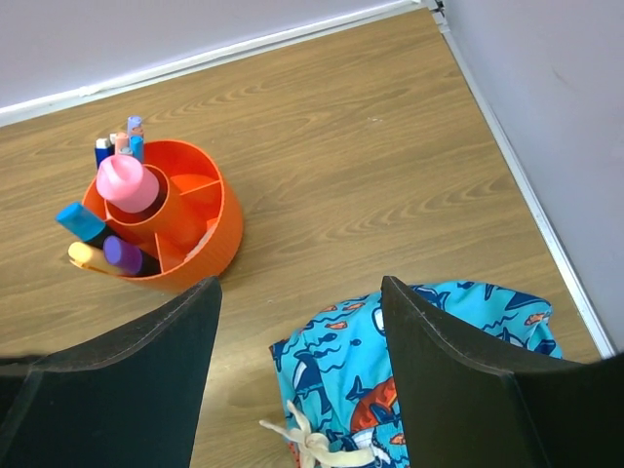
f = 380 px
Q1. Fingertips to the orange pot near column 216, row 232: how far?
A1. The orange pot near column 216, row 232 is 23.0 centimeters away.

